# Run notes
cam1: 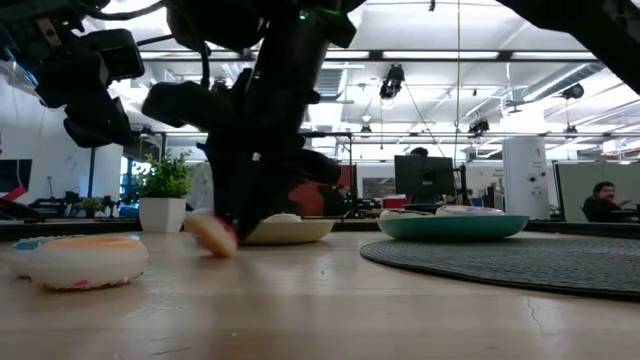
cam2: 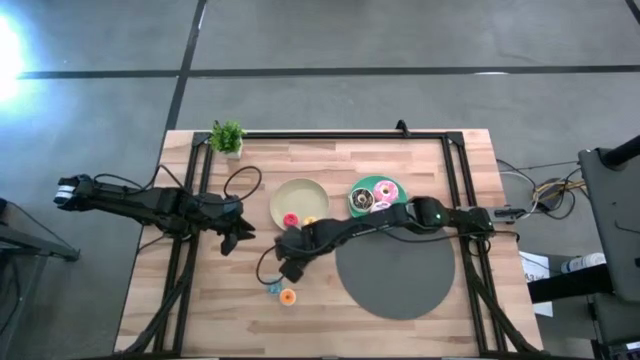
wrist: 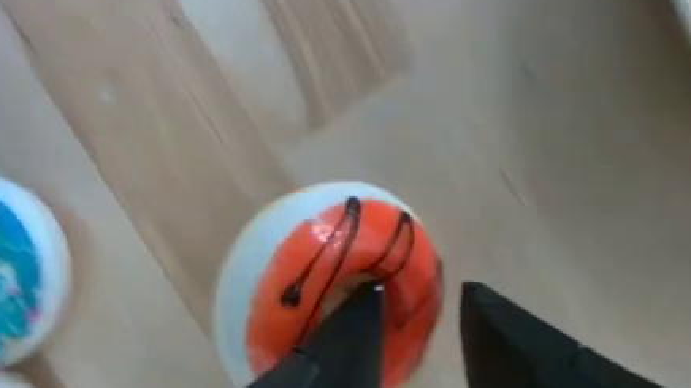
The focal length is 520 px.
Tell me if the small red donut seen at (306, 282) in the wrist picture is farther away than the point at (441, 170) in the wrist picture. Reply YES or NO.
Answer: NO
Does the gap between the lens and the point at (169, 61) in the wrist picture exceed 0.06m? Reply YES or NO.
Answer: YES
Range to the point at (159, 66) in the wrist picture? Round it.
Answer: About 0.14m
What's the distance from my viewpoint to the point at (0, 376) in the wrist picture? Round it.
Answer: About 0.14m
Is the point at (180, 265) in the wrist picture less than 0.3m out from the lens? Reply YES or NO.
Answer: YES
